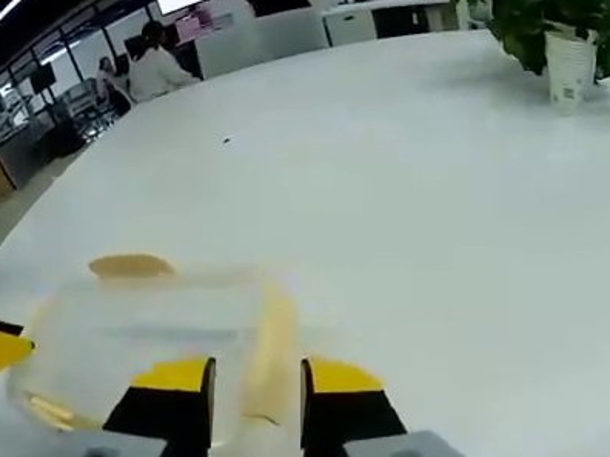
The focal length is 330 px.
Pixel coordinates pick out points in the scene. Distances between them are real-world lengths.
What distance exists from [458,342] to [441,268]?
62 mm

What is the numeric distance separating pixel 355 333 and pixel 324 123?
1.069ft

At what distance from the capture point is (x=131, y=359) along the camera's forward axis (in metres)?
0.203

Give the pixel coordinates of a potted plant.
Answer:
(561, 0)

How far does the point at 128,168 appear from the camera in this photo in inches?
20.44

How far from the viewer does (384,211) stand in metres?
0.289

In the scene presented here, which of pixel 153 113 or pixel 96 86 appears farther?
pixel 96 86

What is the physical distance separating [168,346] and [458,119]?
1.347 ft

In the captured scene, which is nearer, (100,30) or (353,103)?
(353,103)

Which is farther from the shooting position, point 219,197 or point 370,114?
point 370,114

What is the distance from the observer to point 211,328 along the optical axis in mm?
220

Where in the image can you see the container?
(144,331)

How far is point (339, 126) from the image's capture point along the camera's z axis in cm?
43.1

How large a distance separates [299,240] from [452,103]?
312 millimetres

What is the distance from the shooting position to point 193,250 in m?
0.309

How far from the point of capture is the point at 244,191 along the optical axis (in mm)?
366

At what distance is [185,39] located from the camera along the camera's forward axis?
2477mm

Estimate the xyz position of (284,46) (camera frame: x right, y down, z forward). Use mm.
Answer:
(-52, -593, 942)

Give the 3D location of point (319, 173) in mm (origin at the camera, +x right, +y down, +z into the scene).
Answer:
(17, -61, 359)
